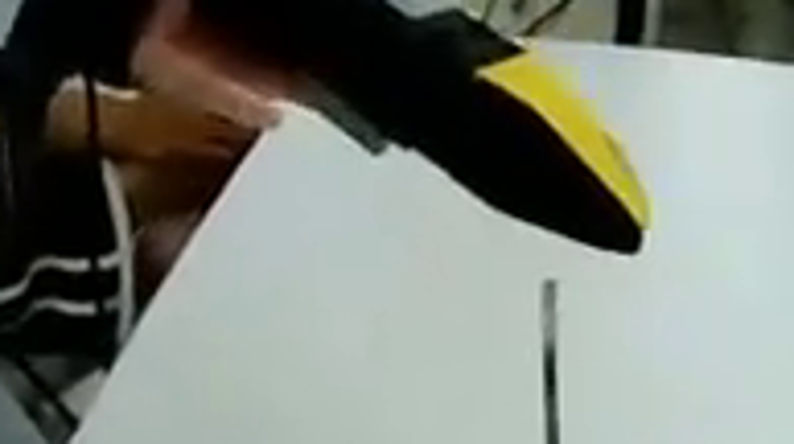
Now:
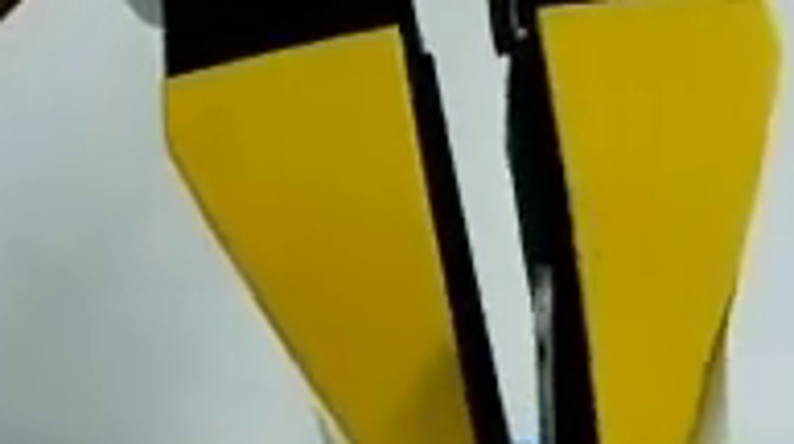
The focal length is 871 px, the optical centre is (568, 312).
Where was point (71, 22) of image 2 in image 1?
[277, 217]
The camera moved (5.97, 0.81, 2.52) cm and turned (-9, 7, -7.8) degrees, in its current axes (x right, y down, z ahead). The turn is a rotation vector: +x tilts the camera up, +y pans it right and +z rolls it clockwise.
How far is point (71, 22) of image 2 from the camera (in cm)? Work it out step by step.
In image 1: (277, 217)
Lens distortion: too large to triangulate
Estimated depth ≈ 35.9 cm
